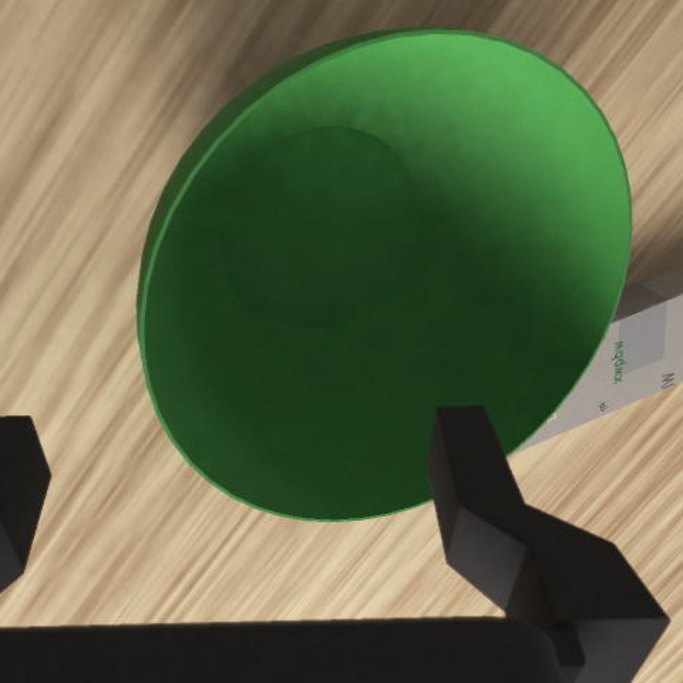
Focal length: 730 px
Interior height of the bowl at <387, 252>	2.8 in
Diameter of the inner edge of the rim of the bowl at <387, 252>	6.1 in
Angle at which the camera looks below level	54 deg
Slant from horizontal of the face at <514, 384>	77 deg
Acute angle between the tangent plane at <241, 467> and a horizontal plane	80 deg
